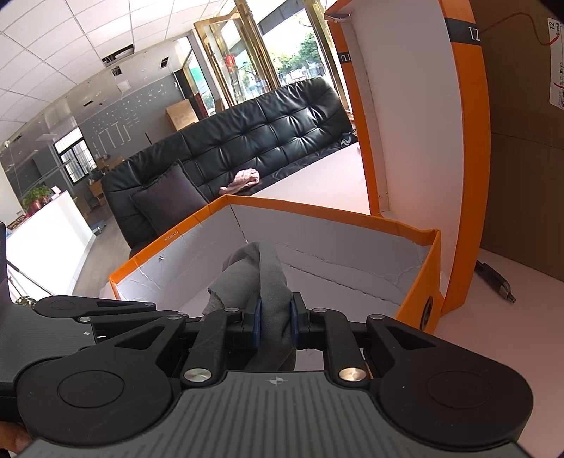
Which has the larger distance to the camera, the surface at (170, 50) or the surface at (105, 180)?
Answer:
the surface at (170, 50)
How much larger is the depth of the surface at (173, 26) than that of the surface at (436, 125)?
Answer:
299 centimeters
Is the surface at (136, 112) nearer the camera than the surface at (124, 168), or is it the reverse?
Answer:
the surface at (124, 168)
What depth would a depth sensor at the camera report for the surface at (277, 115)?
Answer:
180 centimeters
